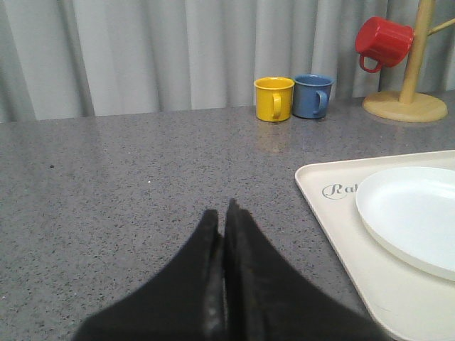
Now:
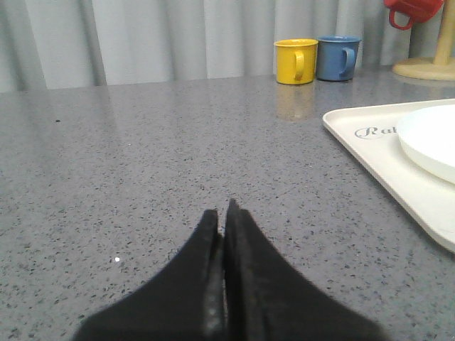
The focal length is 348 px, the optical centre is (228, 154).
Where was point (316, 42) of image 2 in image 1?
[292, 83]
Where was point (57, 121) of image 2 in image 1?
[51, 166]
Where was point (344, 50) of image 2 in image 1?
[317, 93]
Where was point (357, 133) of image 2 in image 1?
[324, 191]
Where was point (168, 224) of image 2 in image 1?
hidden
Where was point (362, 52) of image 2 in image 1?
[337, 83]
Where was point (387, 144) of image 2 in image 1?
[349, 206]
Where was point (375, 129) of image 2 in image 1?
[340, 187]
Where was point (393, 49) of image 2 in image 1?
[364, 83]
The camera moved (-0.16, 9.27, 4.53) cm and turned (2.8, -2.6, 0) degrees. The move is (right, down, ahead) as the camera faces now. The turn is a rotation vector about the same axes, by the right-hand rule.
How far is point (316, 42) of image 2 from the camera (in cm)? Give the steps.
Match in image 1: (292, 83)
Lens distortion: small
Corrected for the turn = (292, 83) rotated by (-2.8, 2.6, 0) degrees = (308, 100)
Disparity in y = 100 - 42 = 58 px
Pixels from centre = 100 - 154 = -54 px
Depth = (focal length * move down - pixels from centre * move ahead) / disparity = (348 * 9.27 - (-54) * 4.53) / 58 = (3225.96 - (-244.62)) / 58 = 3470.58 / 58 = 59.8 cm
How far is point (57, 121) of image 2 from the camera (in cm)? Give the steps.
Match in image 1: (51, 166)
Lens distortion: small
Corrected for the turn = (51, 166) rotated by (-2.8, 2.6, 0) degrees = (70, 183)
Disparity in y = 183 - 121 = 62 px
Pixels from centre = 183 - 154 = 29 px
Depth = (focal length * move down - pixels from centre * move ahead) / disparity = (348 * 9.27 - 29 * 4.53) / 62 = (3225.96 - 131.37) / 62 = 3094.59 / 62 = 49.9 cm
